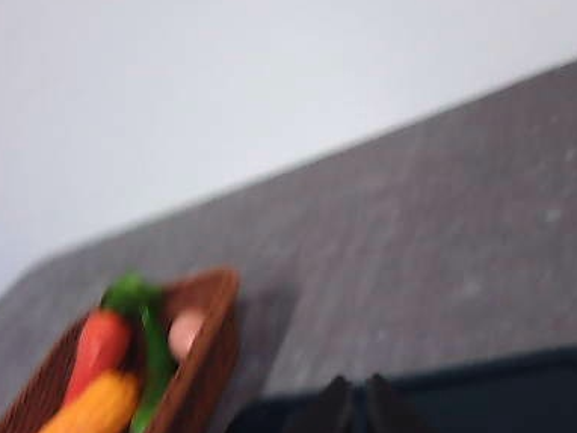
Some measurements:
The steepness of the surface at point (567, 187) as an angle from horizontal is 0°.
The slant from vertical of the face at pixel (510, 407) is 87°.
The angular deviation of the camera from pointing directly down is 66°.
